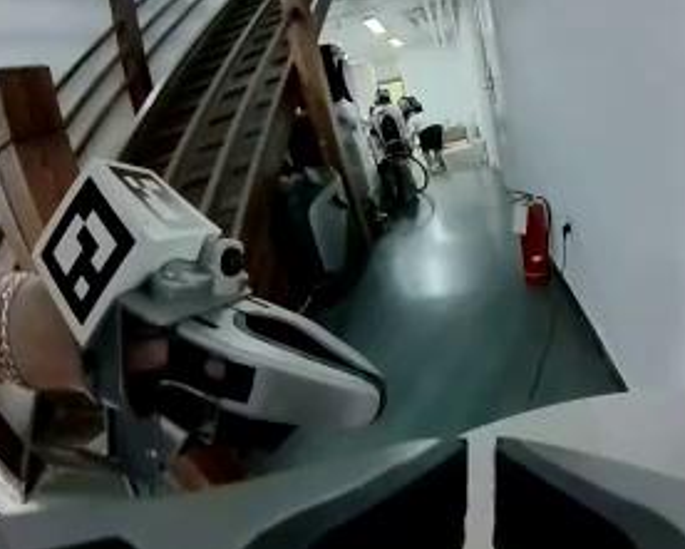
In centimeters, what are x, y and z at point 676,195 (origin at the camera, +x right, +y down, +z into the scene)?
(56.7, -13.9, 46.3)

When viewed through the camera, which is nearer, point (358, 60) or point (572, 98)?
point (572, 98)

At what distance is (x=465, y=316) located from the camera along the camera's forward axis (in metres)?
1.705

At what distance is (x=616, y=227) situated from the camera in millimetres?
774

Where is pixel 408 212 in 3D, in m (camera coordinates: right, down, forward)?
(0.562, -0.550, 3.268)

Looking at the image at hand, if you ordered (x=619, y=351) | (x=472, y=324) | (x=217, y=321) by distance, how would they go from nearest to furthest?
(x=217, y=321), (x=619, y=351), (x=472, y=324)

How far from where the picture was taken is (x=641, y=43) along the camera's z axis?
0.459m

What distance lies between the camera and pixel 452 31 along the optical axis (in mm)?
3663

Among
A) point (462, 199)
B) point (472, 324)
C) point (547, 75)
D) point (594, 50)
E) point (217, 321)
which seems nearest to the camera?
point (217, 321)

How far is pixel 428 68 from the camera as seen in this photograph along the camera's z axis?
3.922 metres

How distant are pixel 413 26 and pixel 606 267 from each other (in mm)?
4049

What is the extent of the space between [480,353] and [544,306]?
40.2cm

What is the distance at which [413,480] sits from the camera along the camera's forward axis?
0.086 meters

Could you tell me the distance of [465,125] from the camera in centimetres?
399.9

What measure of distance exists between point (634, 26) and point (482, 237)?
76.35 inches

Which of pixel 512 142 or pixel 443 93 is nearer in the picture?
pixel 512 142

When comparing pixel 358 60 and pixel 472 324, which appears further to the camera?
pixel 358 60

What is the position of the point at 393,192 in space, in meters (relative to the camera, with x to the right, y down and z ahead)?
(0.456, -0.774, 3.493)

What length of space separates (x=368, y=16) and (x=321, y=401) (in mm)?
4769

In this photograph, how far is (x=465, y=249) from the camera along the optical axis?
2.303 m

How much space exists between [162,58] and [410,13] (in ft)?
8.658

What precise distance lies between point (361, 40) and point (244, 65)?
281.7 cm

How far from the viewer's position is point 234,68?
1.579 m
